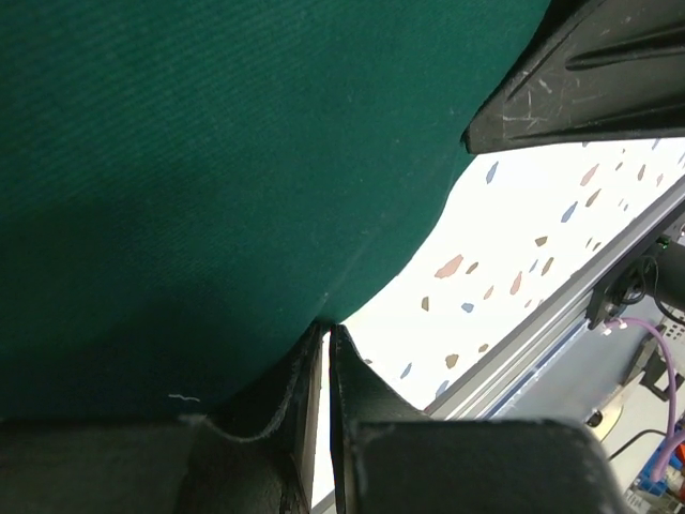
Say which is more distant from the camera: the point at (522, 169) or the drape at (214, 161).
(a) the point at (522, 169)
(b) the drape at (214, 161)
(a)
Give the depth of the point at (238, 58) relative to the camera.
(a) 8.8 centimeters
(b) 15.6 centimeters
(a)
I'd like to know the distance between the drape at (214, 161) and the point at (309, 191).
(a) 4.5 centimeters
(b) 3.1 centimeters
(b)
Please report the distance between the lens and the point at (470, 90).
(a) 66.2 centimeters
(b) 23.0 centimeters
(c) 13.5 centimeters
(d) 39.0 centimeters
(c)
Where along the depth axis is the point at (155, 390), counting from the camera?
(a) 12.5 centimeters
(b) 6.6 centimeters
(a)
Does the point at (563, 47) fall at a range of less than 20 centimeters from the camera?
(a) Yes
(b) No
(a)
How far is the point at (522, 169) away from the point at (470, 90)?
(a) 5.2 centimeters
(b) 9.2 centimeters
(b)
